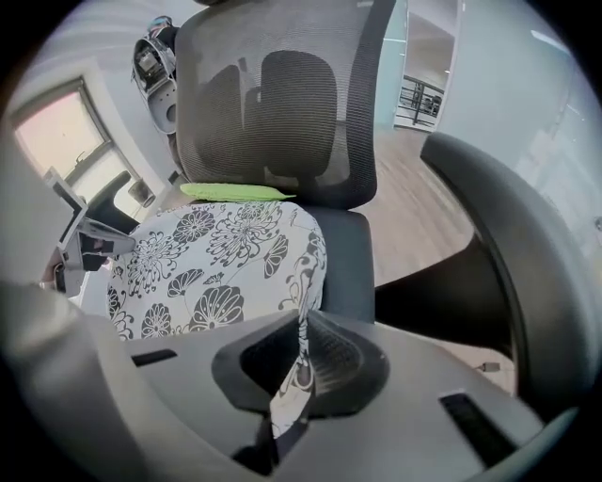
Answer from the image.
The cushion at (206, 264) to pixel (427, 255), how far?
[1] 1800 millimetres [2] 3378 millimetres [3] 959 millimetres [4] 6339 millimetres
3
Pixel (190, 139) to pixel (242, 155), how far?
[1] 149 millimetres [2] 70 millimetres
1
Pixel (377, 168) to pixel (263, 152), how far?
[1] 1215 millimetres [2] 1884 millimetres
1
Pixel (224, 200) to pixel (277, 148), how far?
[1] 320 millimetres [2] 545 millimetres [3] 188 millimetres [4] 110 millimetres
3
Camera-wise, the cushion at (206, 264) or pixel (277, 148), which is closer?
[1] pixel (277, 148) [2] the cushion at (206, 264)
2
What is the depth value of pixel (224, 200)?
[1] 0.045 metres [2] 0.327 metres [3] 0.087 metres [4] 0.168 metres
2
